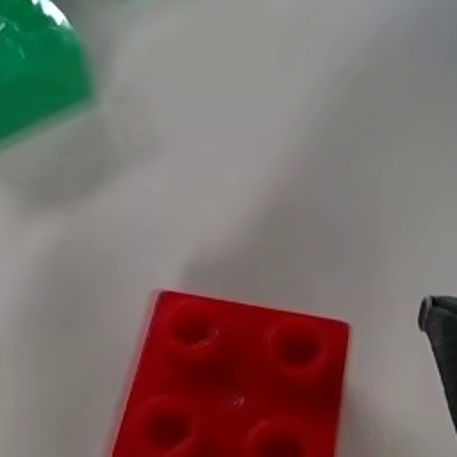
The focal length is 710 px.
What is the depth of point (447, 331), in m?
0.097
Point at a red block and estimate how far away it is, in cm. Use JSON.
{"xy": [238, 409], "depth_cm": 10.1}
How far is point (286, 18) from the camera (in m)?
0.164
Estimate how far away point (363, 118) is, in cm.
14.7
